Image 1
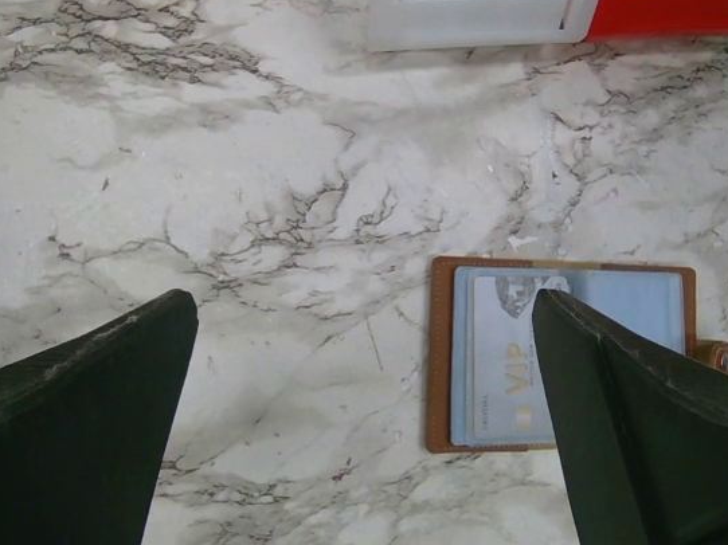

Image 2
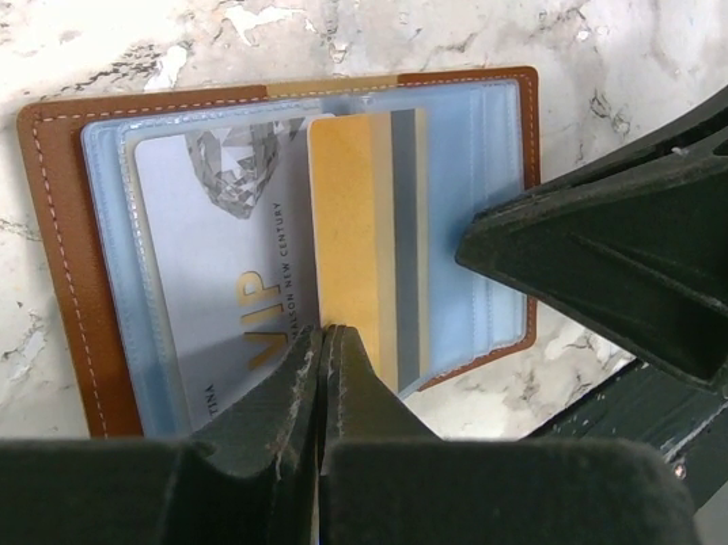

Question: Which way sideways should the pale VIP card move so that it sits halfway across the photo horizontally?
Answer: Right.

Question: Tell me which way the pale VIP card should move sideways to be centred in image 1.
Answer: Left.

